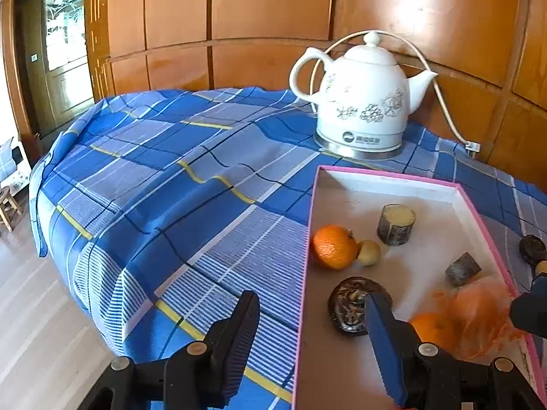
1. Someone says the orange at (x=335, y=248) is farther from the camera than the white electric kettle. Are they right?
No
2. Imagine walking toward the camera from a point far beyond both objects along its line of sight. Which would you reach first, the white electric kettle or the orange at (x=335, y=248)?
The white electric kettle
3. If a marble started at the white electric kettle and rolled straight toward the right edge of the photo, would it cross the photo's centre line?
No
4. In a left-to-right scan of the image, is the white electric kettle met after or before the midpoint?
After
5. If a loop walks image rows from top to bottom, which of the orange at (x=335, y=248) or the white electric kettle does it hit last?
The orange
